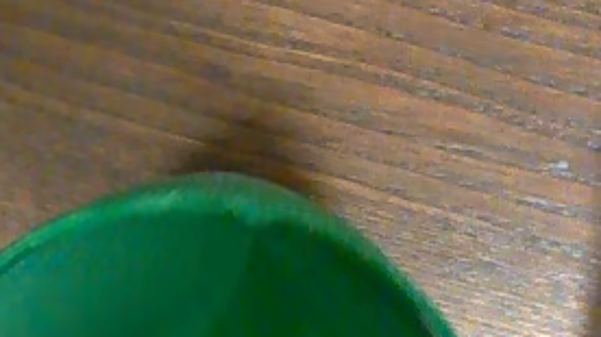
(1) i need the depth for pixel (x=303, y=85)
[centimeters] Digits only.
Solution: 16.1
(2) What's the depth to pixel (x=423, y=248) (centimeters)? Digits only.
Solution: 16.7
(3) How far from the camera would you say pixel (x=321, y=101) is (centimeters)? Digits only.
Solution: 16.2
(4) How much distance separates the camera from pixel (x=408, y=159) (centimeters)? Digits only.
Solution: 16.4
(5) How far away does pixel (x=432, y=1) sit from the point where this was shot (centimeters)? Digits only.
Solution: 16.1
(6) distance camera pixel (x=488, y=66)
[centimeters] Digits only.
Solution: 16.3
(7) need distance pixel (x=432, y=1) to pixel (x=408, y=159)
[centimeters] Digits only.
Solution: 3.4
